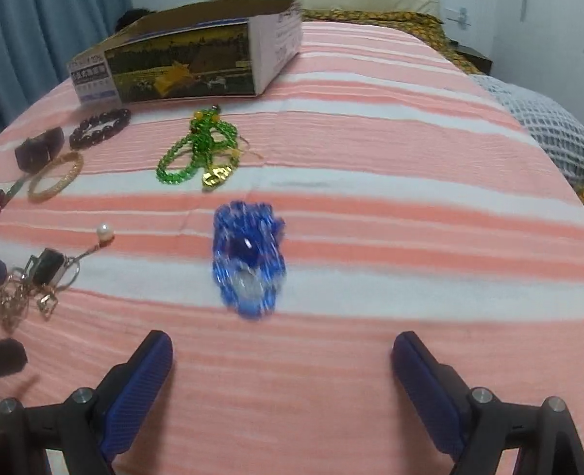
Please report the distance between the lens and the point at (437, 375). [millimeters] Looks like 77 mm.
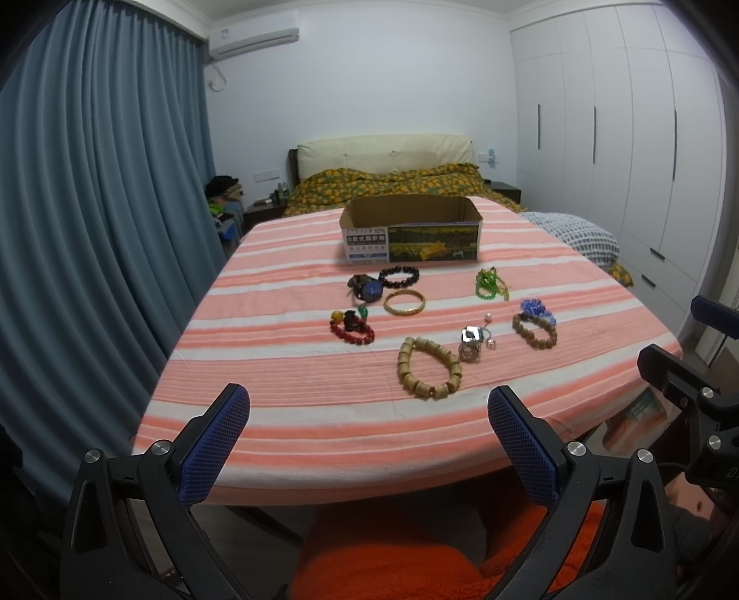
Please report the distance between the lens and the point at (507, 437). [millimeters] Looks like 89 mm.
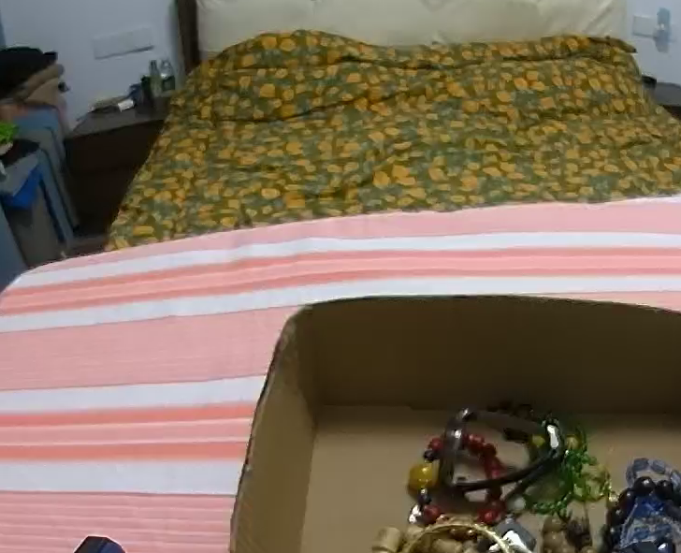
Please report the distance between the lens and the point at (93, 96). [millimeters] Looks like 2260 mm.
